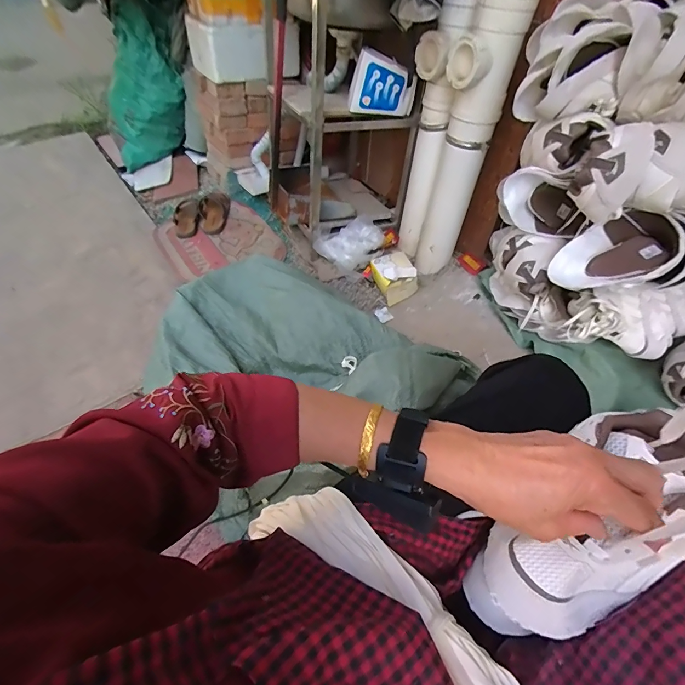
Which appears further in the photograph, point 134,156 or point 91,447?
point 134,156

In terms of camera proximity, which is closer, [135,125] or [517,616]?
[517,616]

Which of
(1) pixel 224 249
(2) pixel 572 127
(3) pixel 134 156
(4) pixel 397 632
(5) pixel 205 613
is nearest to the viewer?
(5) pixel 205 613

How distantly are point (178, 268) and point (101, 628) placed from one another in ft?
3.917

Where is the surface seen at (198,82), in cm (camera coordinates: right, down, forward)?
(-52.0, -93.7, 134.9)

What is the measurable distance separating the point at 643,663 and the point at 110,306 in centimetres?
127.9

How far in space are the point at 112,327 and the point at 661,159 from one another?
4.091ft

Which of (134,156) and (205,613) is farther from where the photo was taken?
(134,156)

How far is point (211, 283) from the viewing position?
95.8cm

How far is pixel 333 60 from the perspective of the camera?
1.080m

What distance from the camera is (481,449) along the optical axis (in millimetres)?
269

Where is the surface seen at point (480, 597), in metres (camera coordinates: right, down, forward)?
(0.128, 0.236, 0.347)

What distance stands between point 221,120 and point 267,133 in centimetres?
19.2

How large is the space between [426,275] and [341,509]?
0.927m

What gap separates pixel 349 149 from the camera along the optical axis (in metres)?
1.474

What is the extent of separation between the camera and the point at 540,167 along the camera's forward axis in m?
0.741

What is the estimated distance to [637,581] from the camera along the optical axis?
288 millimetres

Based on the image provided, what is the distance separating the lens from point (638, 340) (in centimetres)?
76.4

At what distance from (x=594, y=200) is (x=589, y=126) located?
144 mm

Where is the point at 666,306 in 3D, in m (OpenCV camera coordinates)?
(0.668, -0.074, 0.773)

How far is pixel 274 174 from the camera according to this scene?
4.057 ft

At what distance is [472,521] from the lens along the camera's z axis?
0.359m

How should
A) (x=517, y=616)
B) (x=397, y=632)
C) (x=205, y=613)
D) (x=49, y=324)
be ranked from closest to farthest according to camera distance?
(x=205, y=613)
(x=397, y=632)
(x=517, y=616)
(x=49, y=324)
